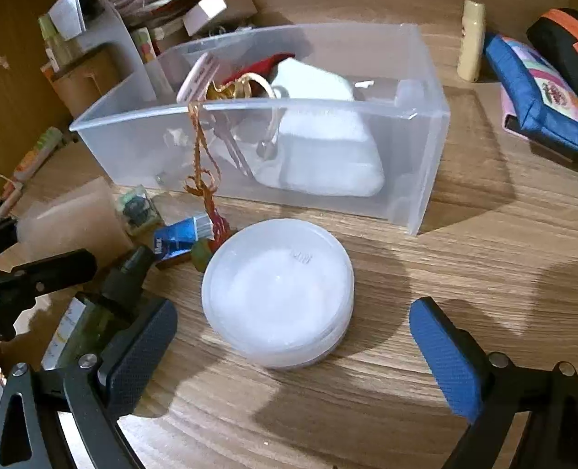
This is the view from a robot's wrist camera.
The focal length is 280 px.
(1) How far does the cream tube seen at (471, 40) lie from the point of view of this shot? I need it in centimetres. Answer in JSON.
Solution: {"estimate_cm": 20.5}
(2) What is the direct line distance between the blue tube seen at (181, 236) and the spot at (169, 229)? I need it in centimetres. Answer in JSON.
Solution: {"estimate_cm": 1.3}
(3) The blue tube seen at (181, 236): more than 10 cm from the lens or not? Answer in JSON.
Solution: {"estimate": true}
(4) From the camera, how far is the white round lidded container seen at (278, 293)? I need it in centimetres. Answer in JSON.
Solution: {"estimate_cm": 11.0}
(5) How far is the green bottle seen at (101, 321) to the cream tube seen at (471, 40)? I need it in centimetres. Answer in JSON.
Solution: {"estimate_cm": 39.2}
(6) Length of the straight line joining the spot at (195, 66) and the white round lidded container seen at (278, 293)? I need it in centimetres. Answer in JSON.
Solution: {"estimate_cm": 22.0}
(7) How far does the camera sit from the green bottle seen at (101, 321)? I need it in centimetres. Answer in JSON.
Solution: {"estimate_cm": 10.5}
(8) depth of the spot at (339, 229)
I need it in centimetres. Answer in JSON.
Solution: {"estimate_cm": 15.9}
